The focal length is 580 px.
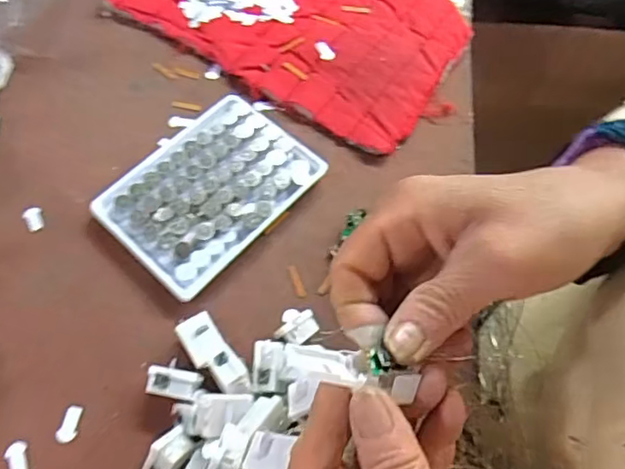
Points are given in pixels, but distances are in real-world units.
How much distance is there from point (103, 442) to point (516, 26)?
2.343ft

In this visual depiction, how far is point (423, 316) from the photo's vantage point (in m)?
0.232

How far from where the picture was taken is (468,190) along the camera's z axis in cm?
23.8

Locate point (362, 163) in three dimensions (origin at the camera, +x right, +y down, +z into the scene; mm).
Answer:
(35, -51, 407)

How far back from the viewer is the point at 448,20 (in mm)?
468

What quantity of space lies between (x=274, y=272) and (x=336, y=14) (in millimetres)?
234

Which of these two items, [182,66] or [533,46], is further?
[533,46]

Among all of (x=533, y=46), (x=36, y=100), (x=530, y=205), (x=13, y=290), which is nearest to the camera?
(x=530, y=205)

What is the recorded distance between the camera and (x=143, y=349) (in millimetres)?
337

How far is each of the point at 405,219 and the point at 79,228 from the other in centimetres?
23.4

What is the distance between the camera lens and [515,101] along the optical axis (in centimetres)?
86.1

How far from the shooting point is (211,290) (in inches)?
13.92

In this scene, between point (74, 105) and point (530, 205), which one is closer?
point (530, 205)

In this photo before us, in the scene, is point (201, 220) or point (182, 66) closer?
point (201, 220)

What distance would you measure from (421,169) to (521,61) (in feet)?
1.644

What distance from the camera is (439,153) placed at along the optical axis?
0.415 metres

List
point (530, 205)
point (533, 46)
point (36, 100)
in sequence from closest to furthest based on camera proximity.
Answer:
point (530, 205) < point (36, 100) < point (533, 46)

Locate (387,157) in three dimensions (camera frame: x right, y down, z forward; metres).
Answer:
(0.053, -0.055, 0.408)

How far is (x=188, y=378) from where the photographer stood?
31.7 cm

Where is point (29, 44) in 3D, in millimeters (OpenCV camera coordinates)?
(-225, -151, 434)

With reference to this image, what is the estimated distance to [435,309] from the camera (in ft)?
0.758

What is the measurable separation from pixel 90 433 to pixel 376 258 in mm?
194
